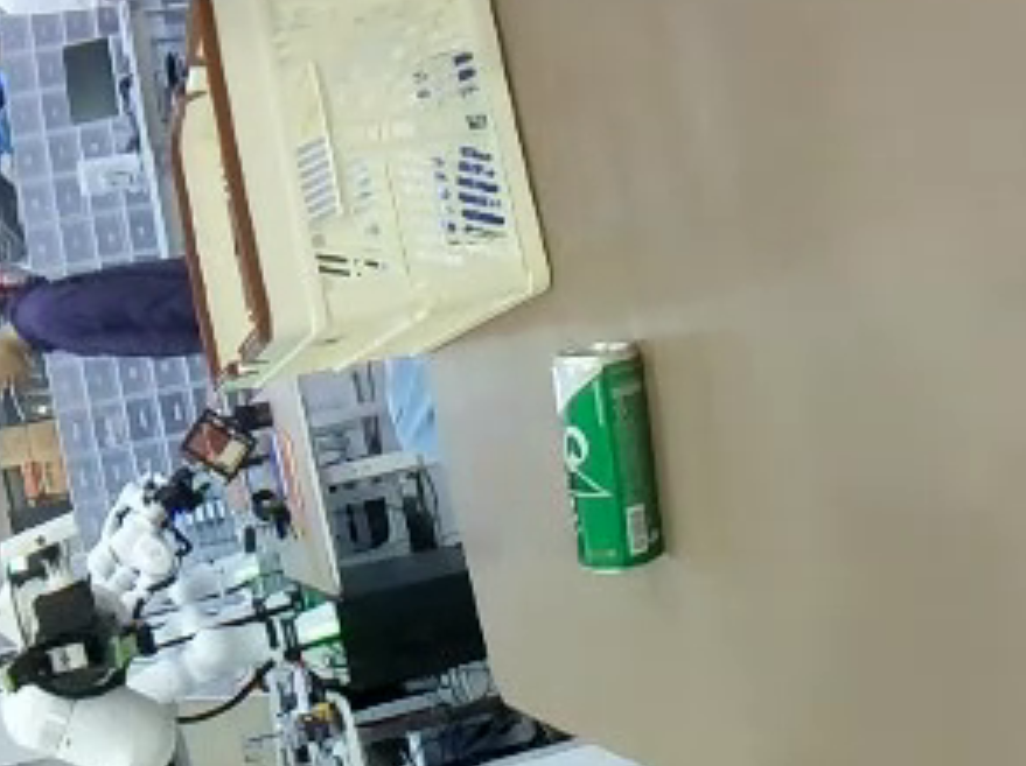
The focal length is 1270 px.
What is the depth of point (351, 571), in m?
3.455
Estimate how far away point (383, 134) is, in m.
0.798
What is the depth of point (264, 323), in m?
0.779
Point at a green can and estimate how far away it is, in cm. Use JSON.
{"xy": [604, 376], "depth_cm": 71.2}
